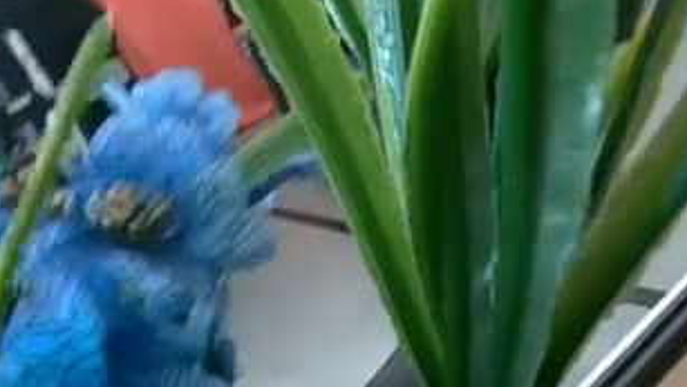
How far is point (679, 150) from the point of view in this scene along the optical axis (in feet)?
0.23

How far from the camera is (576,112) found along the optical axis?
63 millimetres

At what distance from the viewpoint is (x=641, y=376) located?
426 mm

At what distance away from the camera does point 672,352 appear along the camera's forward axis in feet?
1.44

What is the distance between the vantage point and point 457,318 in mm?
78

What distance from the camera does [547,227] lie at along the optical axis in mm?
68

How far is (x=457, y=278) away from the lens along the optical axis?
0.254 feet

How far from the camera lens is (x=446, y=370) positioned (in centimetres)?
7.9
